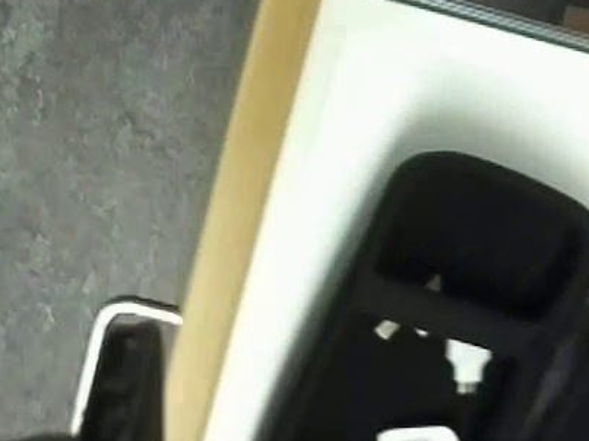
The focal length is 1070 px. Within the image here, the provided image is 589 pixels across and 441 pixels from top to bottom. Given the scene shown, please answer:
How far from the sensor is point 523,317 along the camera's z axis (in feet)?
1.617

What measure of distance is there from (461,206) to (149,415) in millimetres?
356

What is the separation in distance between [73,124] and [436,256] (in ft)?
2.525

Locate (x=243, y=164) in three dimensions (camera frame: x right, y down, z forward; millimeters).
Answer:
(-18, -19, 364)

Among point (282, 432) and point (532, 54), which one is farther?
point (282, 432)

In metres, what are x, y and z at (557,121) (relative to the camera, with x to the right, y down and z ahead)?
(0.116, -0.044, 0.482)

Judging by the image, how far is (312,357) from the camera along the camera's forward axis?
485mm

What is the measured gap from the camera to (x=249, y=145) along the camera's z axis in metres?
0.363

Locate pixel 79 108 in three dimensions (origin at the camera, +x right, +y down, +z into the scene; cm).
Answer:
(-23.8, -12.4, 117.6)

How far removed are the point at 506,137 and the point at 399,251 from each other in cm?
6.9

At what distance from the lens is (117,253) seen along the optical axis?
1.215m

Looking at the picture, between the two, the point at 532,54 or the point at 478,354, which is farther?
the point at 478,354

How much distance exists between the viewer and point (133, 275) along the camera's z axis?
1.223 metres

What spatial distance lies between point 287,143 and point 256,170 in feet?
0.057

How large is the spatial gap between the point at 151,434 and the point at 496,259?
36.8 cm

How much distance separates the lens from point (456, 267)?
1.604 ft

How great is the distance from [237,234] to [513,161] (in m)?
0.167

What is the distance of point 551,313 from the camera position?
1.611 ft

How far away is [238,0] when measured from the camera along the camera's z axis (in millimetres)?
1160

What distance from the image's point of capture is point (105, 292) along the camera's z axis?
1226mm
